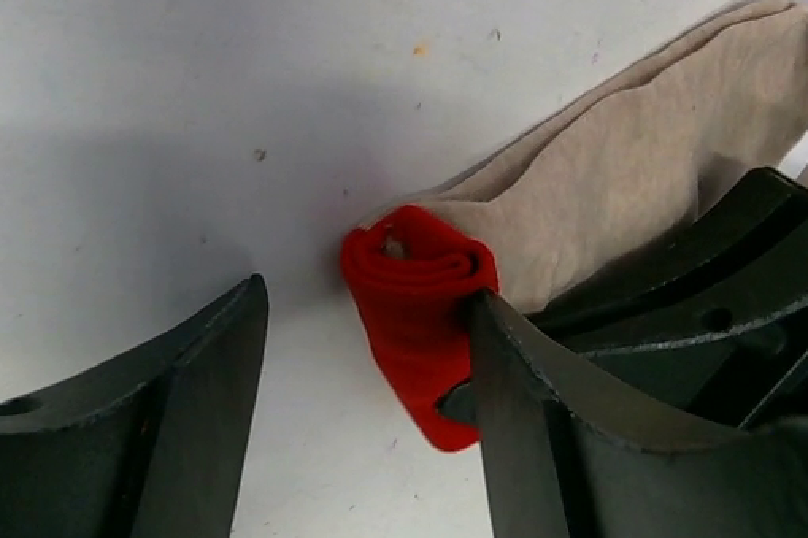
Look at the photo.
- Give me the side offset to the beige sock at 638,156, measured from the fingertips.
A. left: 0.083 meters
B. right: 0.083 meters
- B
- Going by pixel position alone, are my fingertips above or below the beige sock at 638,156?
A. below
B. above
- A
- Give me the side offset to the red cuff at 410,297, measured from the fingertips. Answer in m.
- right: 0.010 meters
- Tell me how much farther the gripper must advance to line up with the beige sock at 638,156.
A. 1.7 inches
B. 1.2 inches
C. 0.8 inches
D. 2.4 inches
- D
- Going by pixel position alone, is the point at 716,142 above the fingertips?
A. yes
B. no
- A
